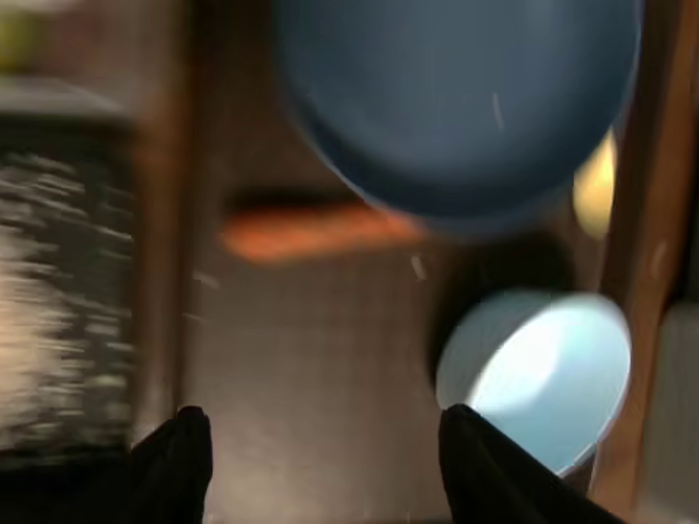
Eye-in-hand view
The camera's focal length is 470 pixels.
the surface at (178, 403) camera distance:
26.5 centimeters
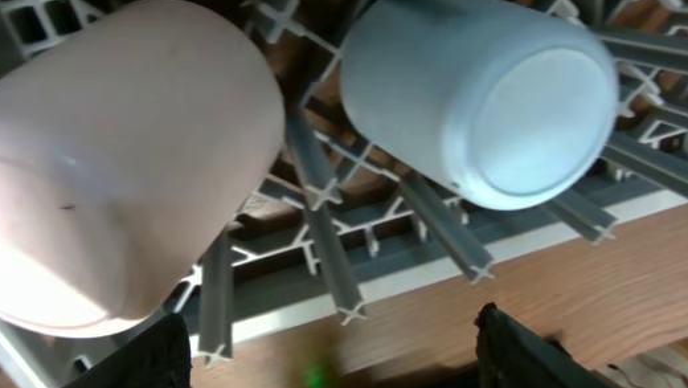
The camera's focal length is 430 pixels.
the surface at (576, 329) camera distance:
36.2 centimeters
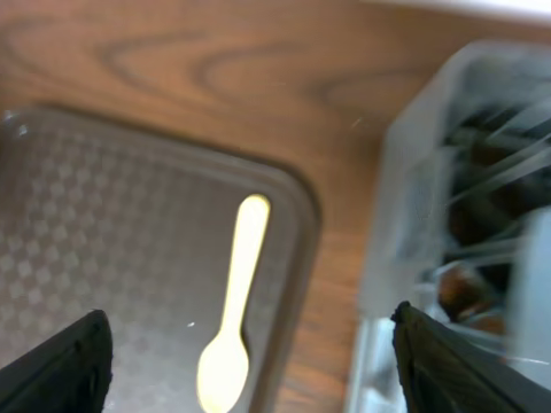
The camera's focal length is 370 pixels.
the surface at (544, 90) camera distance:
23.9 centimeters
